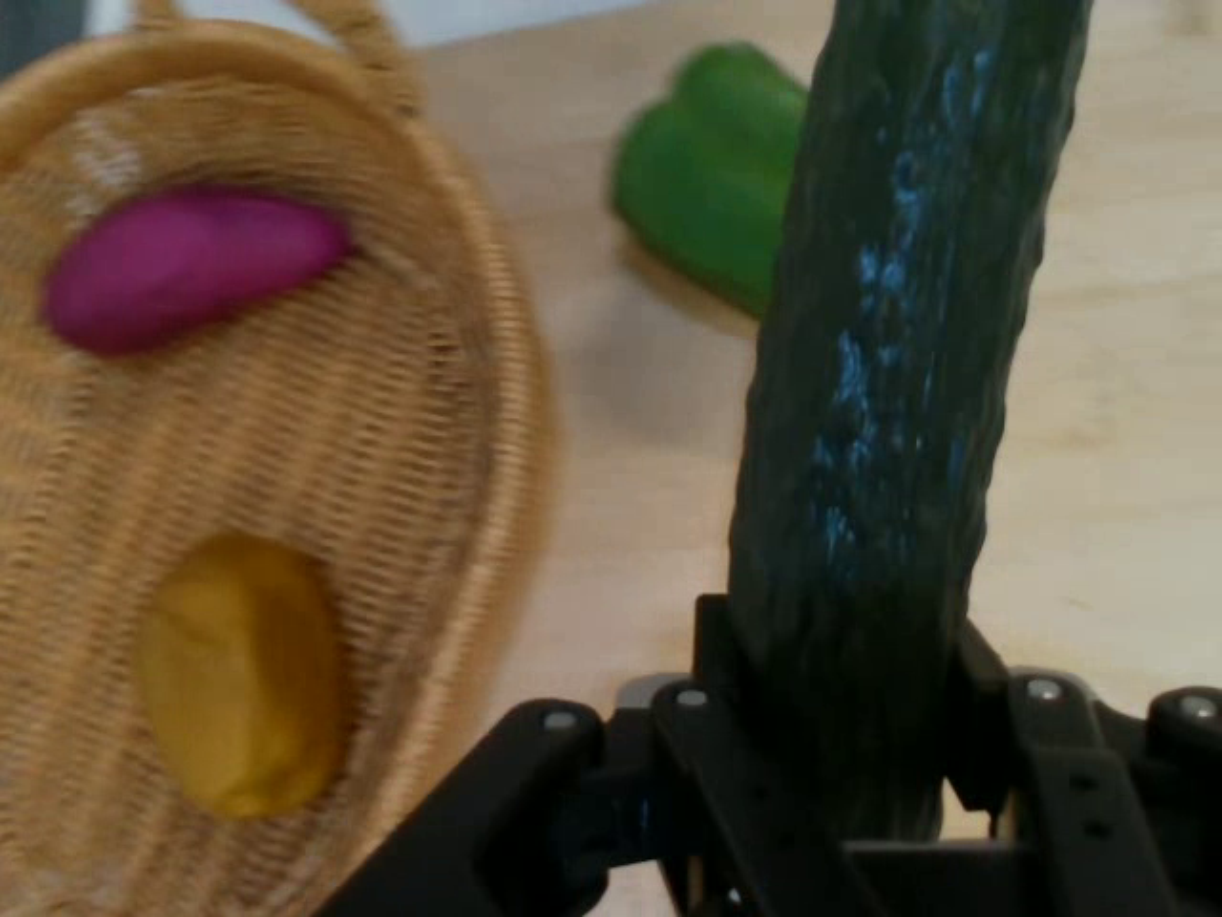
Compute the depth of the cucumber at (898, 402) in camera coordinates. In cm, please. 14.1cm.
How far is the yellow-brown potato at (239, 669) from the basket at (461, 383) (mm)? 120mm.
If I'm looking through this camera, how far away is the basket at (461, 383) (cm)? 40.5cm.
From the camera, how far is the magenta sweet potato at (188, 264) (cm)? 38.6cm.
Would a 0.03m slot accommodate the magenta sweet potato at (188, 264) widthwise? No.
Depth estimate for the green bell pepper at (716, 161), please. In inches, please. 12.7in.
